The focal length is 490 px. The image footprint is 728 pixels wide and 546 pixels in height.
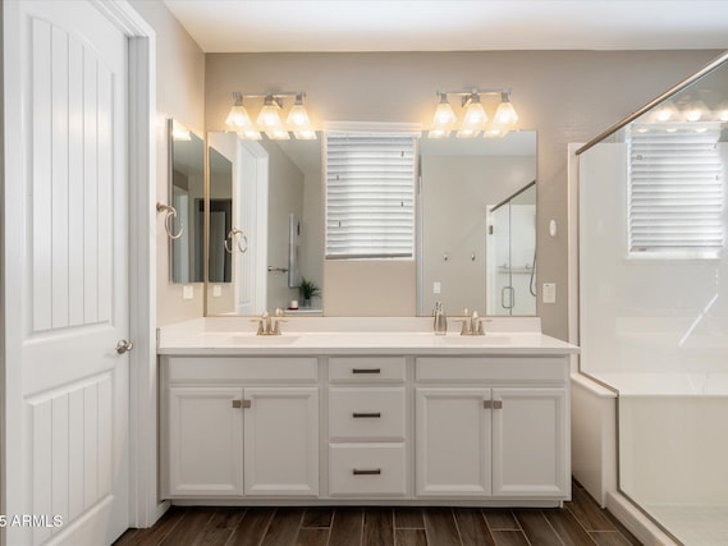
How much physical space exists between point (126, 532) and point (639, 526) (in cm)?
219

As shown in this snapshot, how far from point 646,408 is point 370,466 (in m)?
1.26

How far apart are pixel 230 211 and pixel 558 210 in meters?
1.91

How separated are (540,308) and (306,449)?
152cm

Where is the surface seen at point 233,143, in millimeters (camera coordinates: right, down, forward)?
(-766, -760, 2914)

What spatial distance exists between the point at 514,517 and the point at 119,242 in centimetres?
212

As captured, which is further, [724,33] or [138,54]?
[724,33]

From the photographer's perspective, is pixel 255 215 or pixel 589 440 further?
pixel 255 215

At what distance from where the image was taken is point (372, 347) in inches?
89.8

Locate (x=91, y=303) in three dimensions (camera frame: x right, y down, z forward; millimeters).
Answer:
(-1028, 116, 1890)

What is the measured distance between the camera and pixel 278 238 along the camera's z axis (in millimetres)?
2885

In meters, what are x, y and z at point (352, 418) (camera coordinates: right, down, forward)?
(-0.05, 0.68, 2.28)

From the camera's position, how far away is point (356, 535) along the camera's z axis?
2094mm

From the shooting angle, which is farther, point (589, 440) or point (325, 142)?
point (325, 142)

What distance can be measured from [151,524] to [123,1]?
2.20 m

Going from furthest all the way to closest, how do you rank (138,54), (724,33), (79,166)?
(724,33)
(138,54)
(79,166)

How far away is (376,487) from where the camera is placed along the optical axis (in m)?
2.26

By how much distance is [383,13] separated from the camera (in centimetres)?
247

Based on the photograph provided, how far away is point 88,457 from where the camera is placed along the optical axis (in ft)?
6.15

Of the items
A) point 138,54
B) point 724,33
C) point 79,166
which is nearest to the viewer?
point 79,166

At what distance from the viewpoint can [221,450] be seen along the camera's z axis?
7.49ft

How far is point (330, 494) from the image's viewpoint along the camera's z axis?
2274 mm

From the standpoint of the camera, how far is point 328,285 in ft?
9.44
